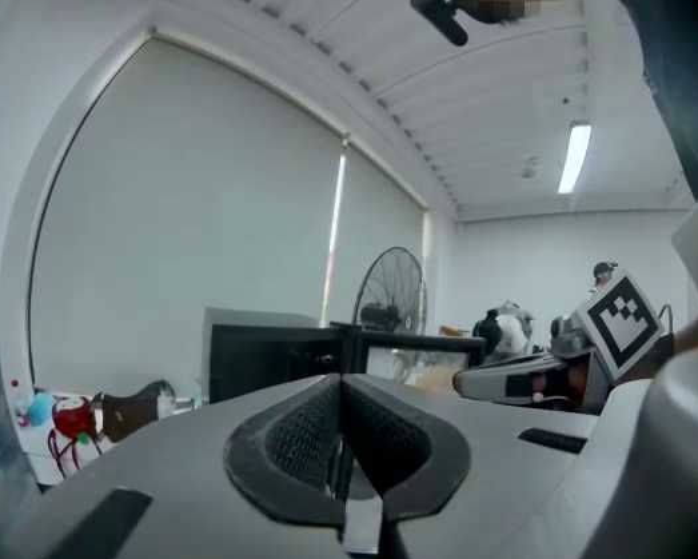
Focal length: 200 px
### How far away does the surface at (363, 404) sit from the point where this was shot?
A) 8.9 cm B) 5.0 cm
A)

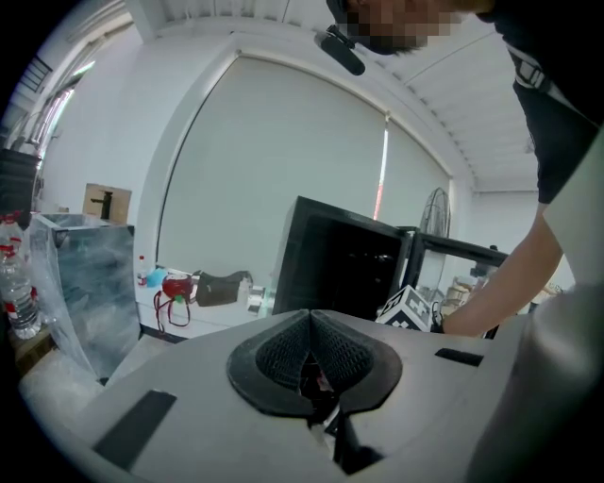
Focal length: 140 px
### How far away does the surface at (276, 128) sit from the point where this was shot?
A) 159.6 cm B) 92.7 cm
B)

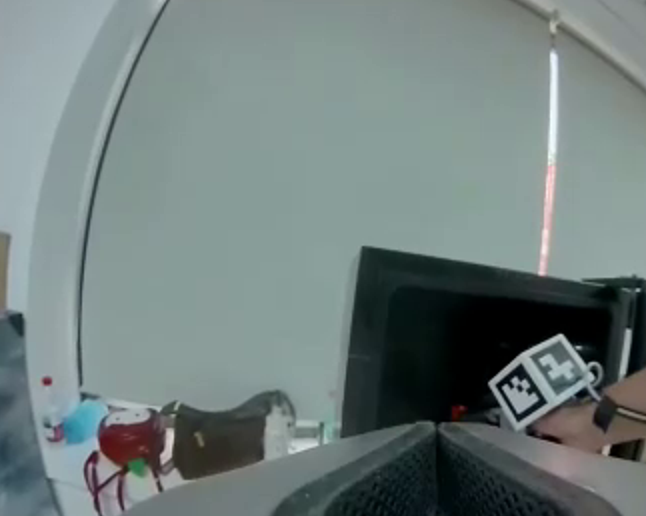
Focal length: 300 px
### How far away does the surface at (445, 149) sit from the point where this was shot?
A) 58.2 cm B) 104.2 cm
B)

